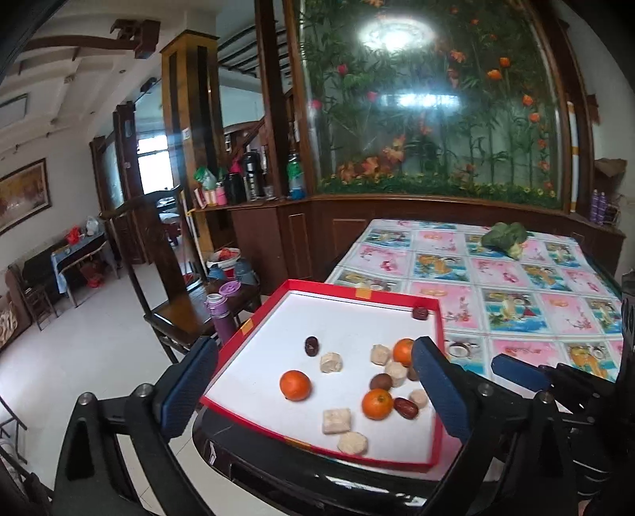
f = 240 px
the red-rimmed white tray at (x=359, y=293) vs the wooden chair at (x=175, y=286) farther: the wooden chair
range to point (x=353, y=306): 39.1 cm
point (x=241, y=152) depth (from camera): 189.8 cm
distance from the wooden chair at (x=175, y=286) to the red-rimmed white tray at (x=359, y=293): 96.1 cm
